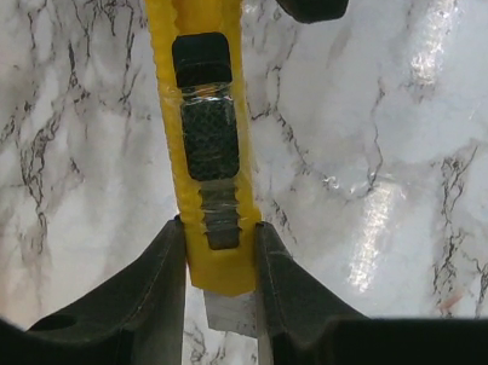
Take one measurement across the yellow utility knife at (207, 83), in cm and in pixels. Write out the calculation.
Physical span ≈ 2.2 cm
Endpoints: (158, 92), (242, 78)
Span in pixels = √((242 − 158)² + (92 − 78)²) = 85 px
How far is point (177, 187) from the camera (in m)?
0.135
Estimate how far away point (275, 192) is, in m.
0.229
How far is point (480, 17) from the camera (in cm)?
21.5
